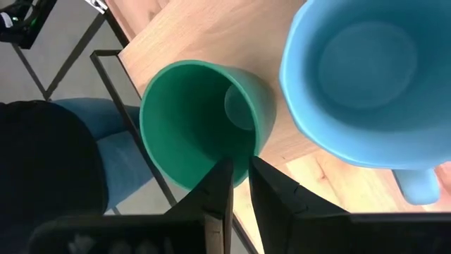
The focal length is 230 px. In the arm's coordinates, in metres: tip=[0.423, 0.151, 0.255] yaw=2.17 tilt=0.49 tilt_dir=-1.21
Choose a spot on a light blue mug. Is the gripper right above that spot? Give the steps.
Light blue mug: at (365, 68)
Where the gripper would land: (295, 117)
Offset right in the image ~ 0.049 m
Offset up in the image ~ 0.044 m
Image right, in the arm's axes = (cos(yaw), sin(yaw)) = (cos(2.17), sin(2.17)) = (-0.564, 0.826)
Image up, in the arm's axes = (-sin(yaw), cos(yaw)) = (-0.826, -0.564)
Move = offset right * image right + offset up * image up = 0.049 * (-0.564, 0.826) + 0.044 * (-0.826, -0.564) = (-0.064, 0.016) m
Goal = tip + move = (0.423, 0.151) + (-0.064, 0.016) = (0.359, 0.167) m
Distance to move = sqrt((-0.064)**2 + 0.016**2) = 0.066 m
Lined up (within 0.02 m)? 0.066 >= 0.02, so no
